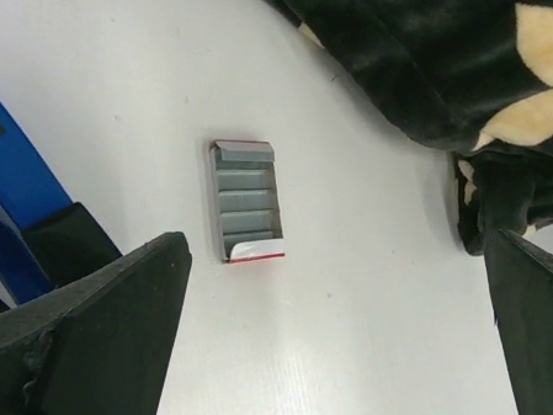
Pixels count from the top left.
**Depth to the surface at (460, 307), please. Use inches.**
16.7 in.

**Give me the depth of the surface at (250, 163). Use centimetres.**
32.9 cm.

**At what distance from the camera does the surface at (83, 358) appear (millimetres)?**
94 mm.

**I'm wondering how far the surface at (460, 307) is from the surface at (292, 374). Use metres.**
0.169 m.

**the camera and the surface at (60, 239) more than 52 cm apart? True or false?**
False.

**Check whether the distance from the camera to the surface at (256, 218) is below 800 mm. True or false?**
True.

